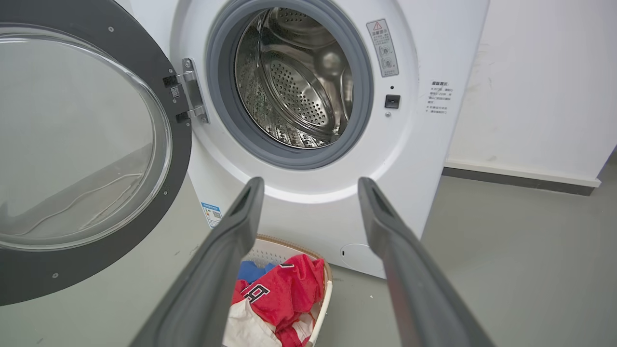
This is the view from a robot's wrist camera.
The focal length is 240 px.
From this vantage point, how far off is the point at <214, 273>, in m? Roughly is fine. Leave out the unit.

0.07

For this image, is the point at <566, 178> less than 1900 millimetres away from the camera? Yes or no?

Yes

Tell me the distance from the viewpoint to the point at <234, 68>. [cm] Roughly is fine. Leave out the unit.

53

